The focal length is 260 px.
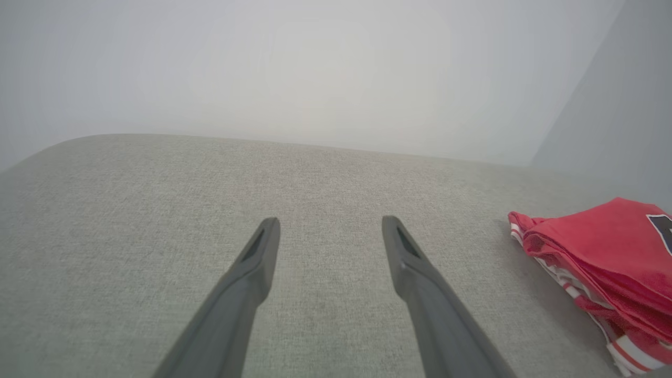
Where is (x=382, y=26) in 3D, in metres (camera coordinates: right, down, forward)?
(0.086, -0.321, 0.465)

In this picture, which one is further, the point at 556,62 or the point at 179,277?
the point at 556,62

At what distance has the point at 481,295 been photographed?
20.5 centimetres

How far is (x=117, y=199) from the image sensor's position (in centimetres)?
24.2

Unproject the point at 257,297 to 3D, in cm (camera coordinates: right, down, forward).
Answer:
(-2.4, 2.9, 7.7)

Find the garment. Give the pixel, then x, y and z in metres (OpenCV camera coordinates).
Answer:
(604,242), at (0.232, 0.036, 0.212)

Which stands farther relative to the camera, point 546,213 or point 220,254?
point 546,213

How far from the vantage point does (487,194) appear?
333 mm

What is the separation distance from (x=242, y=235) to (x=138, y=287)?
0.080 metres

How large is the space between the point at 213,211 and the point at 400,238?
0.205 metres

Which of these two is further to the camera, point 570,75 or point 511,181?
point 570,75

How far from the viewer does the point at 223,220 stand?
233 mm

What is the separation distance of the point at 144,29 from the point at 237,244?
18.29 inches

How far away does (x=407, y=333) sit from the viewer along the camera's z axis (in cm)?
17.5

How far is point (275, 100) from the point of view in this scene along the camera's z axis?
1.706ft

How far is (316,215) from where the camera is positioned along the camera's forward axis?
0.254 m

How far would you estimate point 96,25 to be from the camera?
0.408 m

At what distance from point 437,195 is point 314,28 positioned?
374mm
